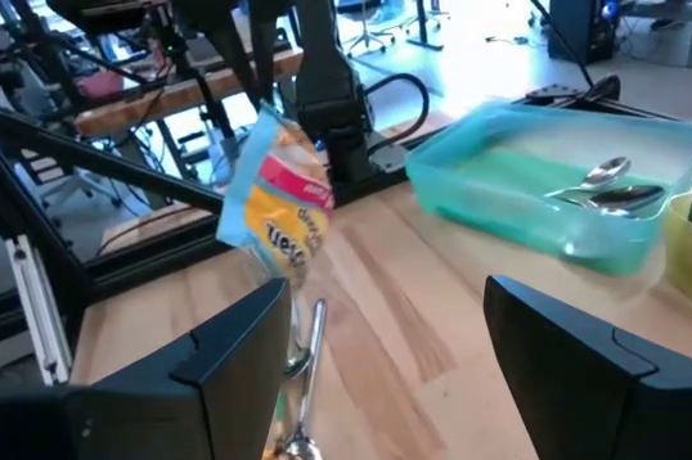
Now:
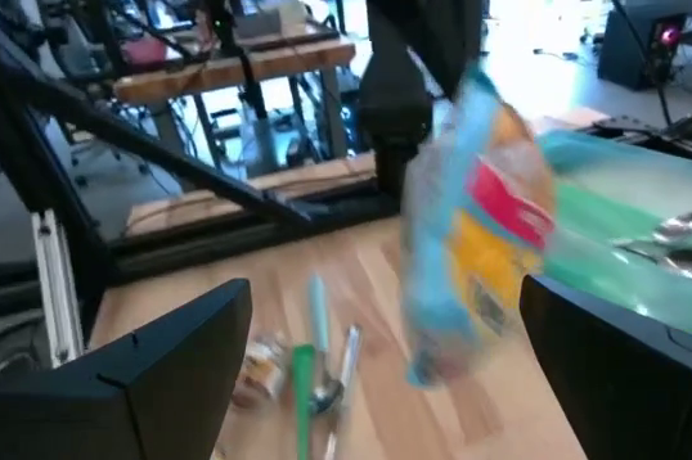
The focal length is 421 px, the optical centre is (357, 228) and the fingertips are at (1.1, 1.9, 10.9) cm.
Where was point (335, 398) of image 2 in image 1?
[305, 362]
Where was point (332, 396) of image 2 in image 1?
[303, 361]
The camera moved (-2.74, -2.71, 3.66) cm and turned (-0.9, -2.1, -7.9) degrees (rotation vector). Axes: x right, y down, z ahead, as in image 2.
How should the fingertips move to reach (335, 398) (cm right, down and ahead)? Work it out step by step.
In image 1: (305, 362)
Lens distortion: small
Without the rotation = (305, 362) rotated by (0.9, 2.1, 7.9) degrees = (303, 347)
Shift in y = 347 - 398 = -51 px
Pixels from centre = 347 - 228 = 119 px
Depth = (focal length * move down - pixels from centre * move ahead) / shift = (421 * (-2.71) - 119 * 3.66) / (-51) = (-1140.91 - 435.54) / (-51) = -1576.45 / (-51) = 30.9 cm
Right of the camera = (x - centre x) * depth / focal length = (335 - 357) * 30.9 / 421 = -1.6 cm
Down from the camera = (y - centre y) * depth / focal length = (398 - 228) * 30.9 / 421 = 12.5 cm
Offset = (right, down, depth) - fingertips = (-1.6, 12.5, 30.9) - (1.1, 1.9, 10.9) = (-2.7, 10.6, 20.0) cm
If I closed now, would that point be between the fingertips? no
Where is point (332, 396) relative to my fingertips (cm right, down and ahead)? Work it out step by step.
In image 1: (303, 361)
Lens distortion: small
Without the rotation = (303, 361) rotated by (0.9, 2.1, 7.9) degrees = (302, 346)
Shift in y = 346 - 396 = -50 px
Pixels from centre = 346 - 228 = 118 px
Depth = (focal length * move down - pixels from centre * move ahead) / shift = (421 * (-2.71) - 118 * 3.66) / (-50) = (-1140.91 - 431.88) / (-50) = -1572.79 / (-50) = 31.5 cm
Right of the camera = (x - centre x) * depth / focal length = (332 - 357) * 31.5 / 421 = -1.9 cm
Down from the camera = (y - centre y) * depth / focal length = (396 - 228) * 31.5 / 421 = 12.6 cm
Offset = (right, down, depth) - fingertips = (-1.9, 12.6, 31.5) - (1.1, 1.9, 10.9) = (-3.0, 10.7, 20.6) cm
If I closed now, would that point be between the fingertips? no
